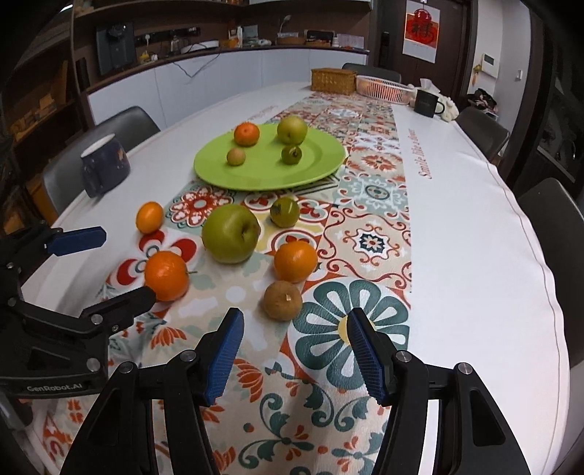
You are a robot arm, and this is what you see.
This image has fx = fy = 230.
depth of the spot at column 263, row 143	14 inches
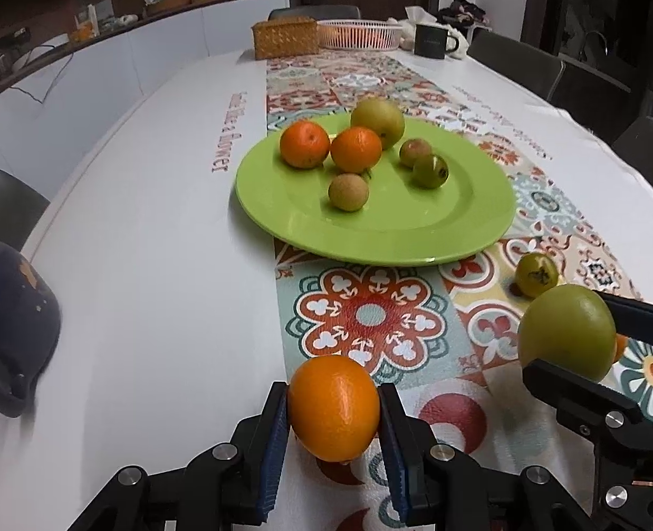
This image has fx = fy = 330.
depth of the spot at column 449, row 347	6 inches
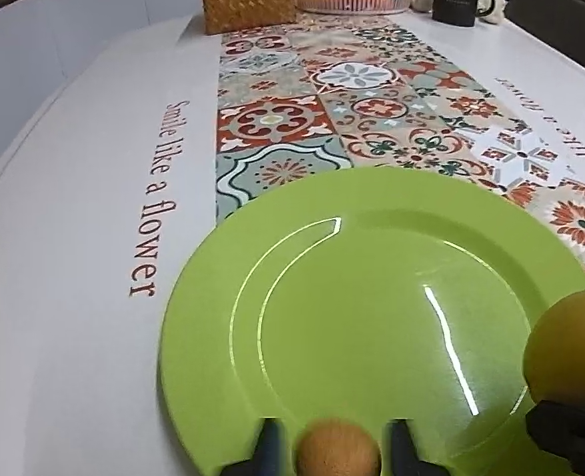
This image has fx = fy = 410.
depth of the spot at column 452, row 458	5 inches
